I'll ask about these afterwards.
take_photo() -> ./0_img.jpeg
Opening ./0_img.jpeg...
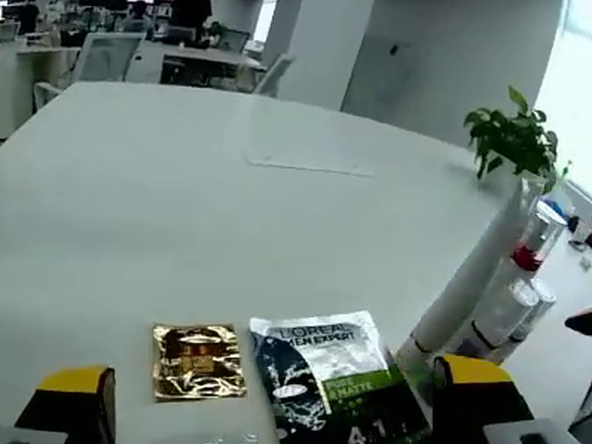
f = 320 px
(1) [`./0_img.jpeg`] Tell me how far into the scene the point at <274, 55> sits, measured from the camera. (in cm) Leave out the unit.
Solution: 282.5
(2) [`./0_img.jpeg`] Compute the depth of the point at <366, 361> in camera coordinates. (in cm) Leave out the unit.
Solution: 23.9
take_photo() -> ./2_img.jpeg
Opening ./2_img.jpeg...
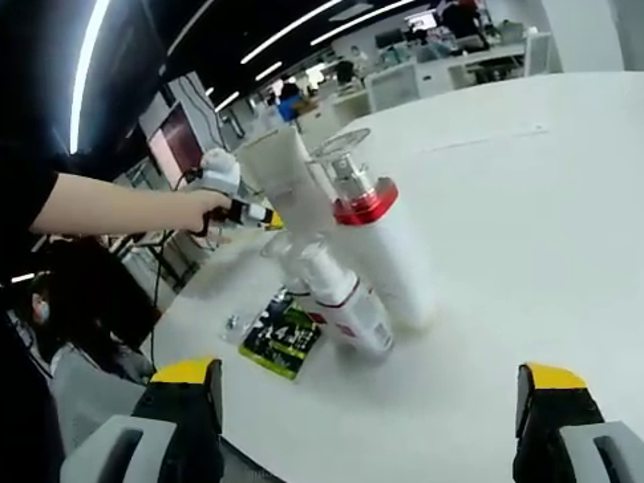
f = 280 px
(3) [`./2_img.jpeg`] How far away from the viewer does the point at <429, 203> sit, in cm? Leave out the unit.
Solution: 37.0
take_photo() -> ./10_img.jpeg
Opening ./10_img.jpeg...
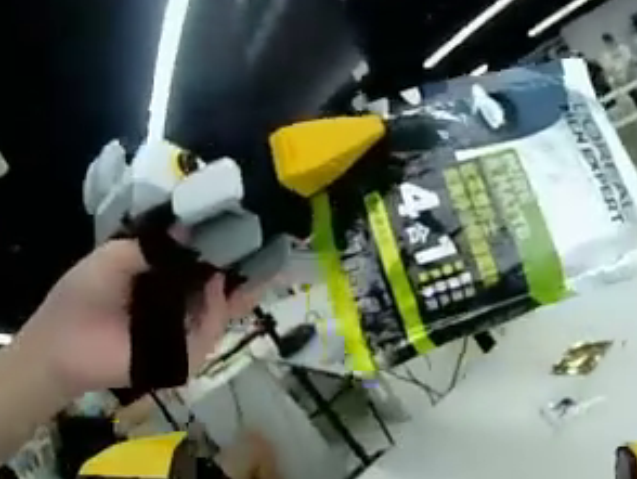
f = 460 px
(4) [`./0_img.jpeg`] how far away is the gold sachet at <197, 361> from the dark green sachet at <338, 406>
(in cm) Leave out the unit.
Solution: 10.7
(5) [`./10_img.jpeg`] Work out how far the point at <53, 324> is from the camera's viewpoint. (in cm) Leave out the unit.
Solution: 21.5
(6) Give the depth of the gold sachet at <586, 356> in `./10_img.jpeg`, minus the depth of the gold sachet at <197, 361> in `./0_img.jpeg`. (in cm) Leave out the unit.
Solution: 26.0
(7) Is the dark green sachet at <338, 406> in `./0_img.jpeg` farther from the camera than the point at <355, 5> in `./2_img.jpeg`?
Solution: Nope
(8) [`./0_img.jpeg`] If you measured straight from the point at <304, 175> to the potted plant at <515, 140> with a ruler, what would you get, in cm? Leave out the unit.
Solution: 73.8
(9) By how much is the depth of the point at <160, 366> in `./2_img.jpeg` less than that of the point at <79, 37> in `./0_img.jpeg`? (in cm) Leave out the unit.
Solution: 125.5
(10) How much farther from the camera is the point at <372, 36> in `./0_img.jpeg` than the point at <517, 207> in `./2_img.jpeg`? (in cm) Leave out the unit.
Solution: 308.7
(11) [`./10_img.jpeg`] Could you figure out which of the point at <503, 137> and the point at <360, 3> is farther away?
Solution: point at <360, 3>
